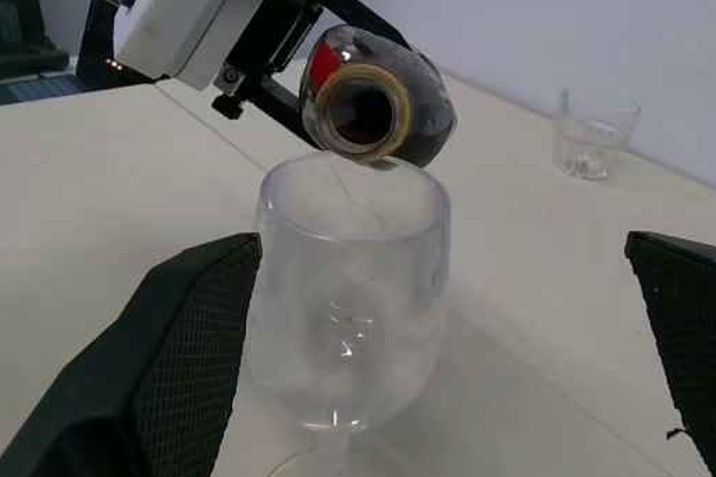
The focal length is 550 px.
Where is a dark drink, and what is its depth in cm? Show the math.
Pixel: (427, 131)
Opposite edges: (303, 75), (453, 129)
Size in pixels = sqrt((453 - 303)^2 + (129 - 75)^2) = 159 px
Physical size: about 5.3 cm
Distance from the camera = focal length * physical size / size in pixels = 550 * 5.3 / 159 = 18.3 cm
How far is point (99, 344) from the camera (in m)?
0.06
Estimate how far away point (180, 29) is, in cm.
15.7
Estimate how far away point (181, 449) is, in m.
0.07
